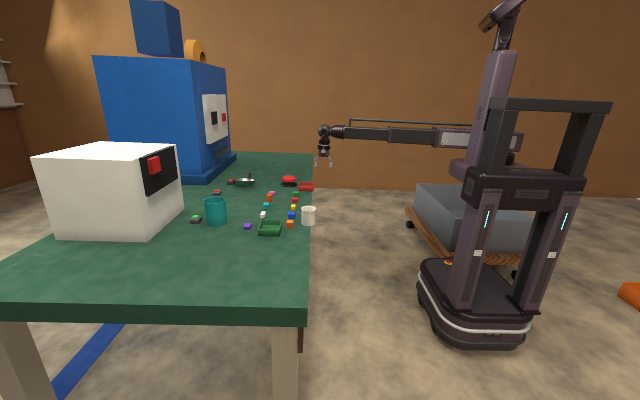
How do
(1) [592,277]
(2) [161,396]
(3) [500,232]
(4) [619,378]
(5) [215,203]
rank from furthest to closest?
1. (1) [592,277]
2. (3) [500,232]
3. (4) [619,378]
4. (2) [161,396]
5. (5) [215,203]

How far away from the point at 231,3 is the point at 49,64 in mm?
2364

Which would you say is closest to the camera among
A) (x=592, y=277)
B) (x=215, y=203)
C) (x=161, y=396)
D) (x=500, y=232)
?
(x=215, y=203)

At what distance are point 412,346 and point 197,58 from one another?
87.73 inches

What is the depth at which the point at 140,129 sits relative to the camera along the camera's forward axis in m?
1.48

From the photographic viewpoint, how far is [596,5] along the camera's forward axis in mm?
3386

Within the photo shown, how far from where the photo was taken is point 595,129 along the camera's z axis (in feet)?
3.81

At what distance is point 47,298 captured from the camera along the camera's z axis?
0.70 m

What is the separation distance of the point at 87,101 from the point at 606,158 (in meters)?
7.00

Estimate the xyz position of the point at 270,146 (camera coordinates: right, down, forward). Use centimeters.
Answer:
(-66.9, -72.4, 390.5)

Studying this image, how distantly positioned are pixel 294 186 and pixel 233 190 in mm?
326

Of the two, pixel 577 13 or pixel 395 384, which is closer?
pixel 395 384

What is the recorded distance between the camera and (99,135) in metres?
3.82

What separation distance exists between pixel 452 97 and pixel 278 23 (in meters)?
2.35

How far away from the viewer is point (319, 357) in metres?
1.49

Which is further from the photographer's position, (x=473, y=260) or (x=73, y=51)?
(x=73, y=51)

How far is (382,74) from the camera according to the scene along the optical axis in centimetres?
361.2

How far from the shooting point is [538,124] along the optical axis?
3.86 meters

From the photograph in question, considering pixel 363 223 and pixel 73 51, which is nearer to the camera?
pixel 363 223

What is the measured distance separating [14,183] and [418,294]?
16.396 feet

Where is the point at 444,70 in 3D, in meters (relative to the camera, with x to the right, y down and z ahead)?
(1.555, -1.618, 3.607)

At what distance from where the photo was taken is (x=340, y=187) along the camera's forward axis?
4.12m

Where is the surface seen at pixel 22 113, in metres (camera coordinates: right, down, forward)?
(-3.822, -1.111, 3.709)
